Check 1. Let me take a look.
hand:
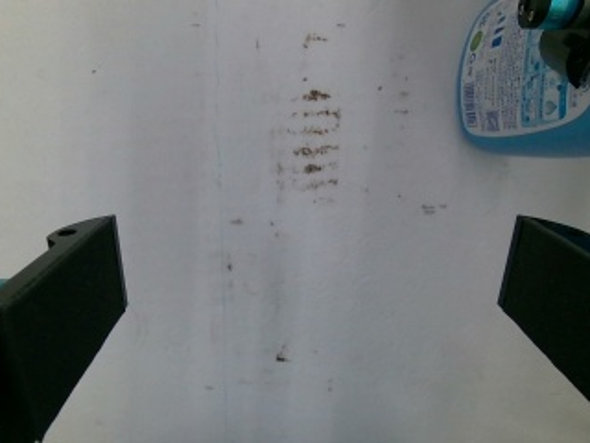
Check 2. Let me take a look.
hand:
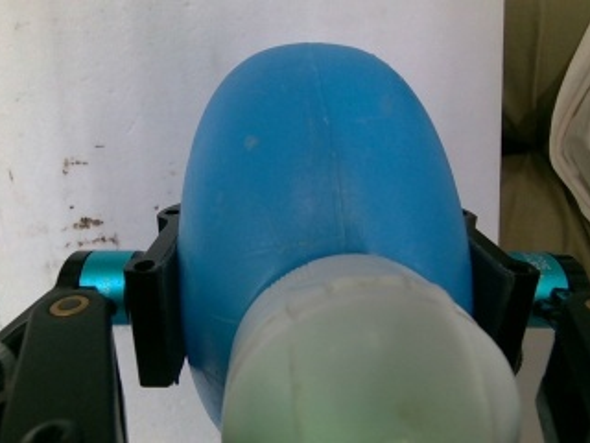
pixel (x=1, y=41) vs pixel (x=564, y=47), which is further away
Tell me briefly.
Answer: Pixel (x=564, y=47), it's more distant.
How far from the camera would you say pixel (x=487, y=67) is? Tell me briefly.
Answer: 22.7 cm, roughly.
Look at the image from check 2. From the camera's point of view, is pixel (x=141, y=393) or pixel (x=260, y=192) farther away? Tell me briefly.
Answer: The farther one is pixel (x=141, y=393).
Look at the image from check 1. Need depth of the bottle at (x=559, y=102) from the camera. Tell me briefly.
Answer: Its depth is about 16.1 cm.
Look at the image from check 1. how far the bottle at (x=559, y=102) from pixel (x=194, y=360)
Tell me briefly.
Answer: approx 26.1 cm
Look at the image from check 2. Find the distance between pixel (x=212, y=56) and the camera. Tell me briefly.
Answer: Depth: 21.1 cm.
